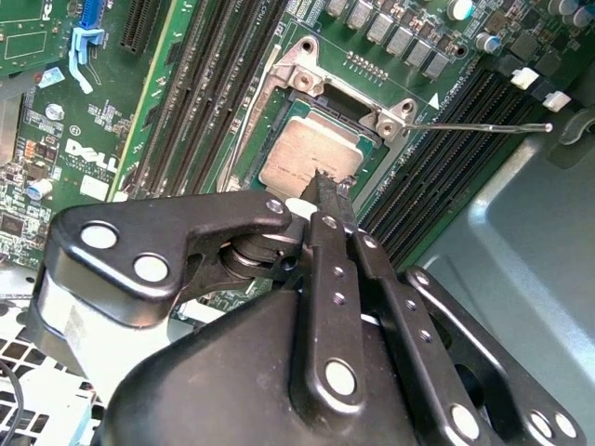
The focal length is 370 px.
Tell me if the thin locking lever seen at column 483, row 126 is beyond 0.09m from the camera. Yes.
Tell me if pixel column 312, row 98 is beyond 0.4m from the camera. No.
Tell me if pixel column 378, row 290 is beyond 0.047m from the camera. Yes.
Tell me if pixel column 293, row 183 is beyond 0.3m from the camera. No.
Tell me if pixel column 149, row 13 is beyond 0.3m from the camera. No.
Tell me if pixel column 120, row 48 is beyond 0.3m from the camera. No.
